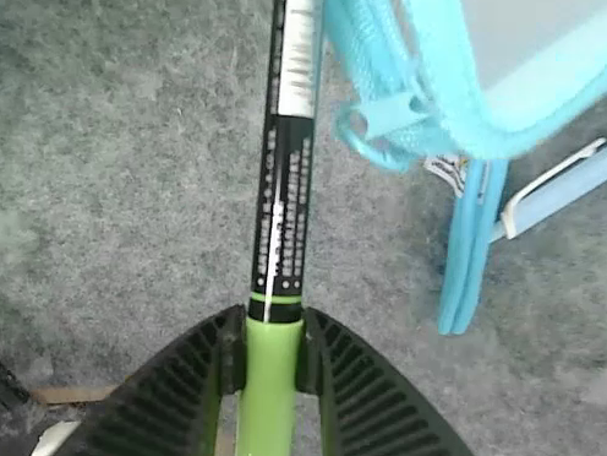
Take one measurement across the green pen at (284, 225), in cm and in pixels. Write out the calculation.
True span ≈ 1.2 cm
Edges: (256, 224), (306, 227)
Apparent span = sqrt((306 - 256)^2 + (227 - 224)^2) = 50 px
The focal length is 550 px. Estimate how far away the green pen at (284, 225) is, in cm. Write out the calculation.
Distance = focal length * true span / apparent span = 550 * 1.2 / 50 = 13.2 cm
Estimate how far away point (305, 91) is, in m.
0.12
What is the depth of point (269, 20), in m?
0.19
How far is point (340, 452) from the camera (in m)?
0.09
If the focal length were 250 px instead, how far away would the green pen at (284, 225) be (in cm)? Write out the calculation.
Distance = focal length * true span / apparent span = 250 * 1.2 / 50 = 6.0 cm
